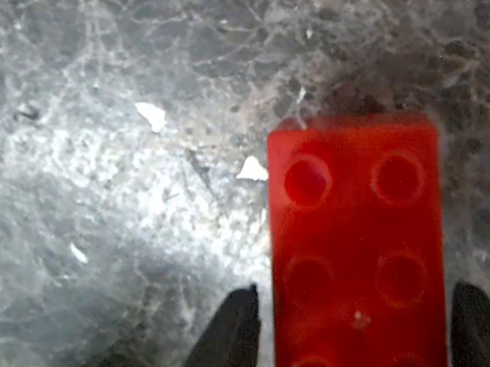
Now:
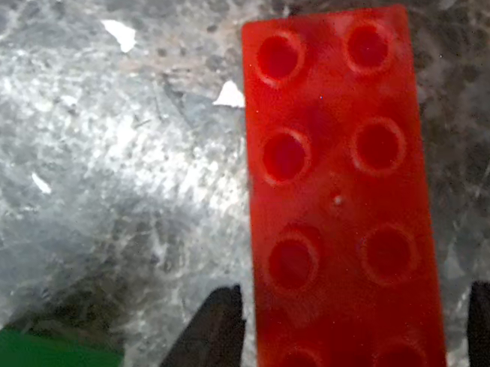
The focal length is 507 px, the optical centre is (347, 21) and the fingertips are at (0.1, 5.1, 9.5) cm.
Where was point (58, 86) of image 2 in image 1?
[95, 164]
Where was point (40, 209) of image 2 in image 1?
[77, 277]
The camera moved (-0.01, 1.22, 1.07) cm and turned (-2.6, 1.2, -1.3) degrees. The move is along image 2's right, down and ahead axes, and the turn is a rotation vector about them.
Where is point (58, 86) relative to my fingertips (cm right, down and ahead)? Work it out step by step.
Same point in image 1: (95, 164)
Lens distortion: small, but non-square pixels can throw off triangulation
Estimated depth ≈ 11.6 cm
Right of the camera = (x - centre x) · depth / focal length = (58 - 347) · 11.6 / 507 = -6.6 cm
Down from the camera = (y - centre y) · depth / focal length = (86 - 21) · 11.6 / 507 = 1.5 cm
Offset = (right, down, depth) - fingertips = (-6.6, 1.5, 11.6) - (0.1, 5.1, 9.5) = (-6.7, -3.6, 2.1) cm
If I closed now, would that point be between the fingertips? no
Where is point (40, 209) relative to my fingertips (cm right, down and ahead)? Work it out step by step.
Same point in image 1: (77, 277)
Lens distortion: small, but non-square pixels can throw off triangulation
Estimated depth ≈ 12.1 cm
Right of the camera ≈ -7.4 cm
Down from the camera ≈ 4.2 cm
Offset = (right, down, depth) - fingertips = (-7.4, 4.2, 12.1) - (0.1, 5.1, 9.5) = (-7.5, -0.9, 2.6) cm
If I closed now, would that point be between the fingertips? no
